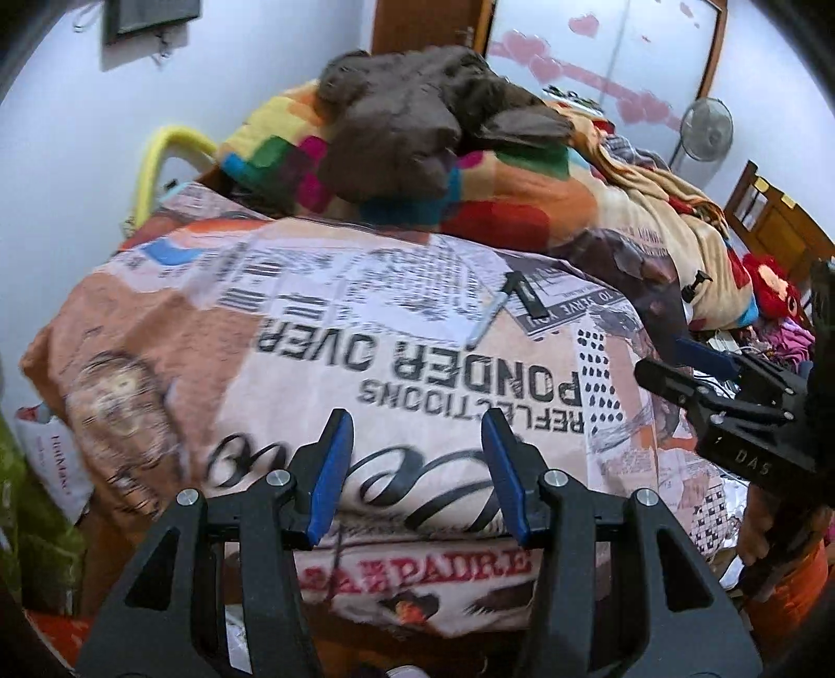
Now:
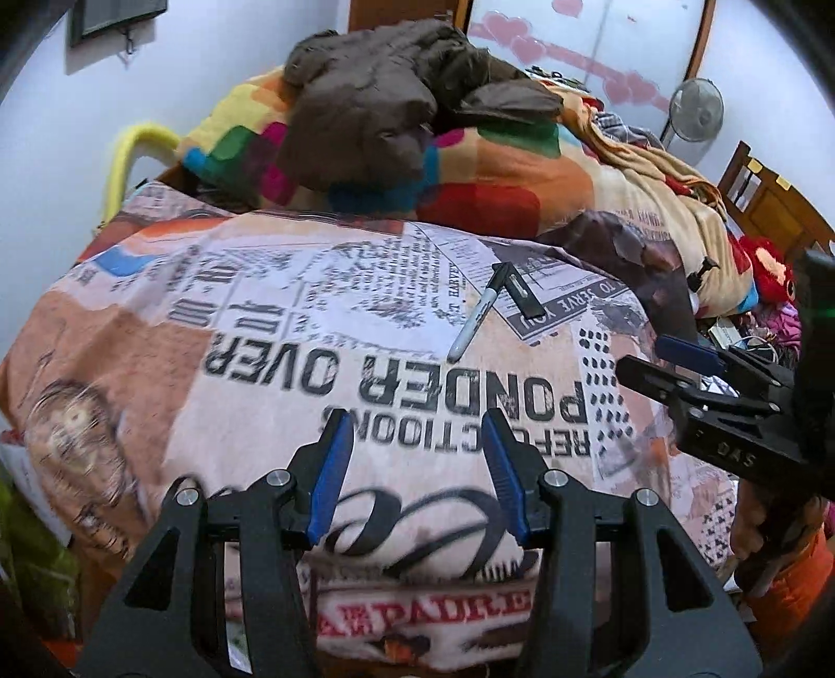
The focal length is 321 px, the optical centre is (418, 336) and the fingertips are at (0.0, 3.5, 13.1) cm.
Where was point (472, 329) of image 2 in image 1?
[487, 324]
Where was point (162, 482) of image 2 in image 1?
[210, 442]
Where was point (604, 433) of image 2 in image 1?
[596, 416]
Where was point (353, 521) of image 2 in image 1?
[383, 474]
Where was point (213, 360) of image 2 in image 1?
[264, 339]
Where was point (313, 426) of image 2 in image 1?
[353, 395]
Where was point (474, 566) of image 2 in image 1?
[483, 517]
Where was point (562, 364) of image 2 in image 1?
[562, 357]
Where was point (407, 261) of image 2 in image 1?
[433, 267]
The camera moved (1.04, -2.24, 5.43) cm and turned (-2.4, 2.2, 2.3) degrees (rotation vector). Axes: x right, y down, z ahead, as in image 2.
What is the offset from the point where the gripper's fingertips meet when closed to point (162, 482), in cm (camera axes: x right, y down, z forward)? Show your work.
In image 1: (210, 442)
Lens distortion: too large to triangulate
Depth by eye ≈ 16.8 cm
Right of the camera ≈ -19.7 cm
Down from the camera ≈ 11.3 cm
From the fingertips = (right, down, depth) - fingertips = (-19.7, 11.3, 16.8) - (0.0, 3.5, 13.1) = (-19.7, 7.8, 3.7) cm
Between the fingers? no
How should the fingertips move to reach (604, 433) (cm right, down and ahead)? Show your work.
In image 1: (596, 416)
Lens distortion: too large to triangulate
Depth by eye ≈ 23.3 cm
Right of the camera ≈ 16.0 cm
Down from the camera ≈ 8.4 cm
From the fingertips = (right, down, depth) - fingertips = (16.0, 8.4, 23.3) - (0.0, 3.5, 13.1) = (16.0, 4.9, 10.2) cm
Between the fingers? no
